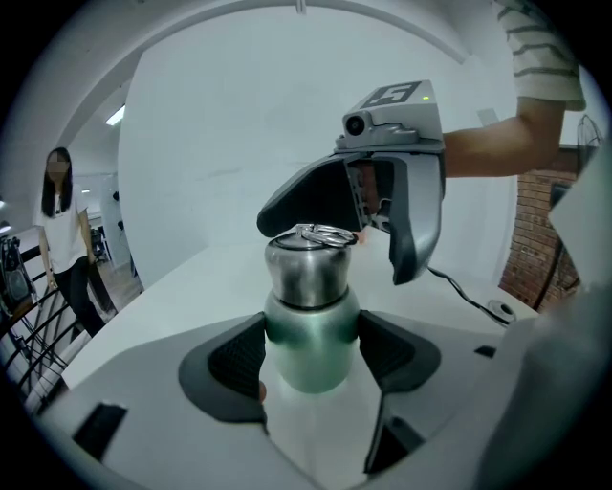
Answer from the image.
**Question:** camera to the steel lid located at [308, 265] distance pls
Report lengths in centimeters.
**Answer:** ~7.8 centimeters

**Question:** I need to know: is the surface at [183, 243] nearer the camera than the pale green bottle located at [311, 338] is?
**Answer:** No

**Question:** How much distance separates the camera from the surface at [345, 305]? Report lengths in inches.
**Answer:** ~3.6 inches

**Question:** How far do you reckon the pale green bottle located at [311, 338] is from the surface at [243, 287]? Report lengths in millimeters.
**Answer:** ~247 millimeters

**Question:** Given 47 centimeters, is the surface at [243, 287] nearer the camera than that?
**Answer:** Yes

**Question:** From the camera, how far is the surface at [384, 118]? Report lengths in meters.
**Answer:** ~0.087 meters

